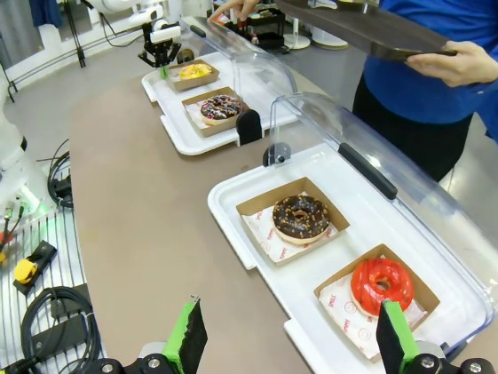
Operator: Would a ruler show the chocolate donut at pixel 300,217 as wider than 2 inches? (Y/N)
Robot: Y
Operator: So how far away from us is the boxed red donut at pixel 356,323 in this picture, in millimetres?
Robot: About 433 millimetres
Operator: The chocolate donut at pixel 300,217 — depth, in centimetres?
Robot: About 51.3 centimetres
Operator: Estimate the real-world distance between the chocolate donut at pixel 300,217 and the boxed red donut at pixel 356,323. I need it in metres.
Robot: About 0.188 metres
